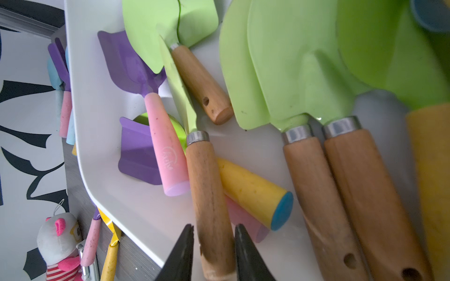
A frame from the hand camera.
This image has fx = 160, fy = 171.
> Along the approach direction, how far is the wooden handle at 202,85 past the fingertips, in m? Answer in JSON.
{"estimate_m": 0.071}
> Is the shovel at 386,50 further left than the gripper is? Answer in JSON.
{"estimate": false}
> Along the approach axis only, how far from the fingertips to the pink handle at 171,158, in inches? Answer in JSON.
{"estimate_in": 1.8}
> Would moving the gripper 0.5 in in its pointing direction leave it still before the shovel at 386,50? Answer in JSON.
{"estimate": true}
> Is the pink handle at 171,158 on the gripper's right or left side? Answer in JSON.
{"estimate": "left"}
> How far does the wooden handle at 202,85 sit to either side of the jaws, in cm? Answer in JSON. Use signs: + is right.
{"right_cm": -1.3}
